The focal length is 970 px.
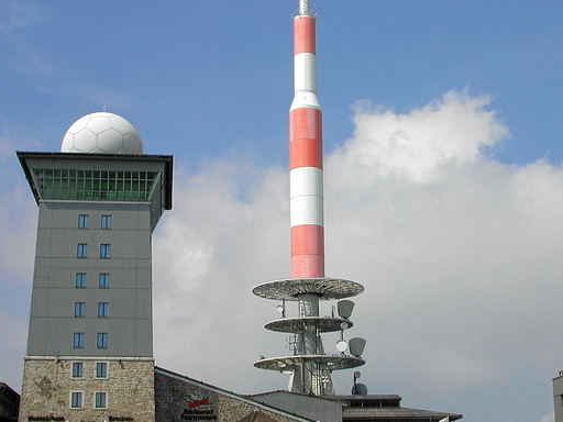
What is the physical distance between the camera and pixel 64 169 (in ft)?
232

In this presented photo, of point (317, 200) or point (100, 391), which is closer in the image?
point (100, 391)

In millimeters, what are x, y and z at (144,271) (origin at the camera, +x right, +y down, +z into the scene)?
(-9655, 4322, 69128)

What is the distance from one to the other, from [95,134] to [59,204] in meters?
5.90

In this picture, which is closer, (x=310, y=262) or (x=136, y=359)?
(x=136, y=359)

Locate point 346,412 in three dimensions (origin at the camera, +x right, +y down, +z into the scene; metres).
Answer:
(5.03, 15.53, 74.14)

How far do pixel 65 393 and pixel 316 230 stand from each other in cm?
2442

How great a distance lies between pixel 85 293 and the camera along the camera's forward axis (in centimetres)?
6842

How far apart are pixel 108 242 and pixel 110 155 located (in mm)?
6327

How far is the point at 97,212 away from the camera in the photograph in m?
70.5

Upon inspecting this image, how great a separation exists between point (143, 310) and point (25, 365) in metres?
8.60

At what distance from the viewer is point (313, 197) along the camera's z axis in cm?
7926

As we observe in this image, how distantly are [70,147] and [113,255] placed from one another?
9.11 metres

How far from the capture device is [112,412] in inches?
2615

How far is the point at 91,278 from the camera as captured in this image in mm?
68785

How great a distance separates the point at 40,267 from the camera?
6870 cm

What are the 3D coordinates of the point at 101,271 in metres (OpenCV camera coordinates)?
(-12.61, 4.30, 68.94)

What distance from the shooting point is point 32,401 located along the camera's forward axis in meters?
66.1

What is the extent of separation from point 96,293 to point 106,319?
1926 mm

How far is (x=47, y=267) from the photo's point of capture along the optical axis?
6880 cm
